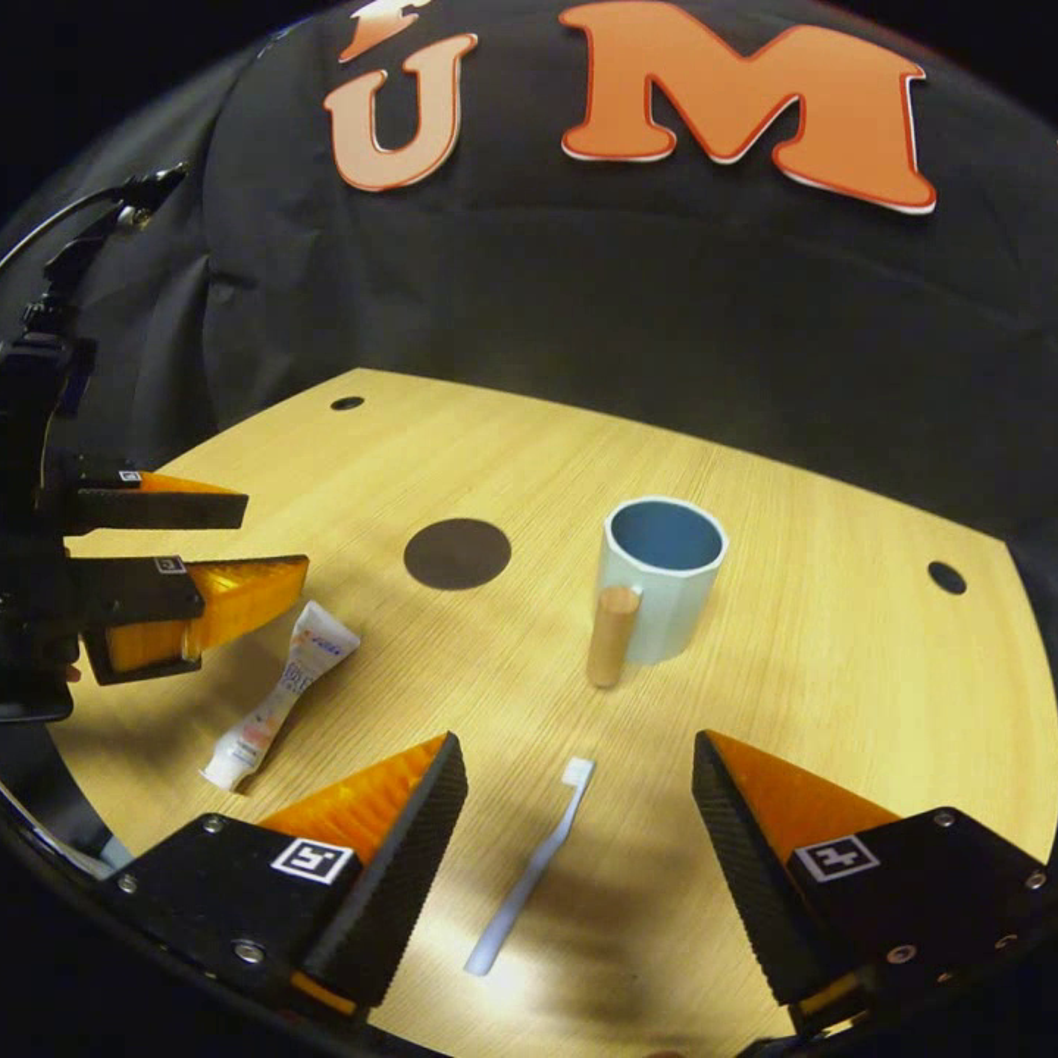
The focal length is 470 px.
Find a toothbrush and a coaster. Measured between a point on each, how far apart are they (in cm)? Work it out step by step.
Toothbrush: at (529, 867), depth ≈ 19.5 cm
Coaster: at (457, 553), depth ≈ 39.5 cm
Offset in the image plane ≈ 20.3 cm
Depth offset = 39.5 - 19.5 = 20.0 cm
Distance = √(offset in the image plane² + depth offset²) = √(20.3² + 20.0²) = 28.5 cm
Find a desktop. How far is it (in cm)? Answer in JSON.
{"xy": [850, 691], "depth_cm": 29.4}
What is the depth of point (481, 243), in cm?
44.7
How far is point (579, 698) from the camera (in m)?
0.291
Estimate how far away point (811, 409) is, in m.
0.453
